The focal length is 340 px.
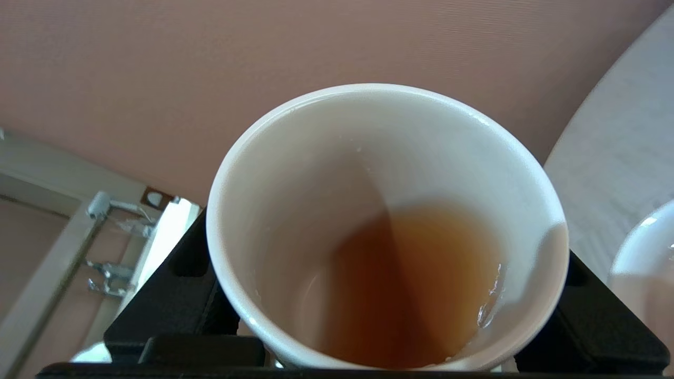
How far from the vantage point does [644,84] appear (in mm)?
258

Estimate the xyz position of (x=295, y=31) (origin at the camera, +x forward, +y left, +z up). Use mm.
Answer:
(269, 32, 127)

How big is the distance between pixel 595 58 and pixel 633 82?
0.142 ft

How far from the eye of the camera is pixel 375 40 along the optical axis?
0.909ft

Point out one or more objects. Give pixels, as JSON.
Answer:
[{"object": "small white cup", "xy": [387, 157]}]

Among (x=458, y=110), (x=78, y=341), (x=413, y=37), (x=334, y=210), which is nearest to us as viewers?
(x=458, y=110)

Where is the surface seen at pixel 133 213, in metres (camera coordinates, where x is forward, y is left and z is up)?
(1.390, 0.824, -0.086)

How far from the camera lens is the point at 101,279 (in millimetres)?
1257

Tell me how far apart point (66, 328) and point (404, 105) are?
150.0cm

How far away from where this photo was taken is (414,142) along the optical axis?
0.384 ft

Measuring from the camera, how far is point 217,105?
31.7 cm

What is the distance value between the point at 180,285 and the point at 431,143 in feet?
0.283

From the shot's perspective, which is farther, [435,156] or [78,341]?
[78,341]

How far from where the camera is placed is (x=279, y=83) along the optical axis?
0.300 meters

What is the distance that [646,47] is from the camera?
0.264 metres

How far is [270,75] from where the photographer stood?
0.293 meters

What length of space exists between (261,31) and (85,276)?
1373 millimetres

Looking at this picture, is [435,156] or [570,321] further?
[435,156]
